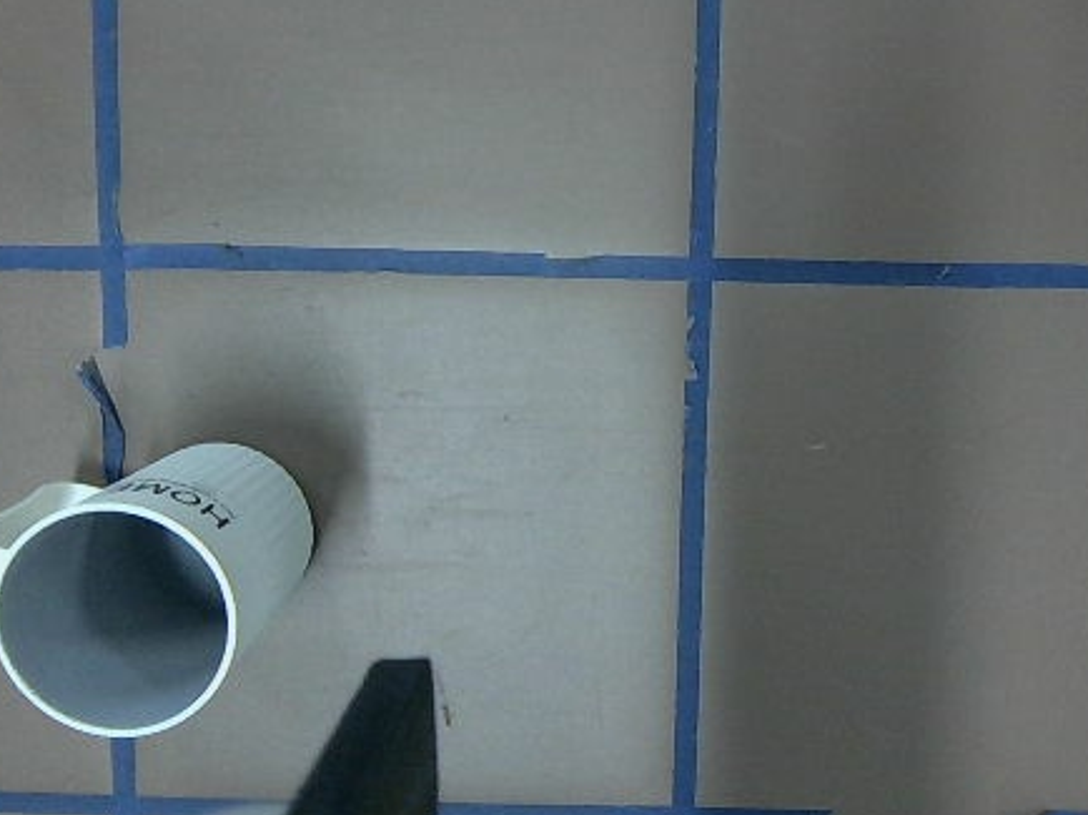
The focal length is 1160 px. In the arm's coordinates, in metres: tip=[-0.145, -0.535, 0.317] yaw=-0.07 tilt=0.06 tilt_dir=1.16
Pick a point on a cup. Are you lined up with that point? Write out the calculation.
Cup: pixel (129, 588)
Spot straight below the gripper: (712, 367)
Gap right in the picture ~ -0.236 m
Gap up in the picture ~ -0.082 m
Picture right, in the arm's axes = (cos(yaw), sin(yaw)) = (cos(-0.07), sin(-0.07)) = (0.998, -0.070)
Picture up, in the arm's axes = (-sin(yaw), cos(yaw)) = (0.070, 0.998)
Move = gap right * picture right + gap up * picture up = -0.236 * (0.998, -0.070) + (-0.082) * (0.070, 0.998) = (-0.241, -0.065) m
Target = tip + move = (-0.145, -0.535) + (-0.241, -0.065) = (-0.386, -0.600) m
Length of the move = sqrt((-0.241)**2 + (-0.065)**2) = 0.250 m
Lined up (within 0.02 m)? 0.250 >= 0.02, so no
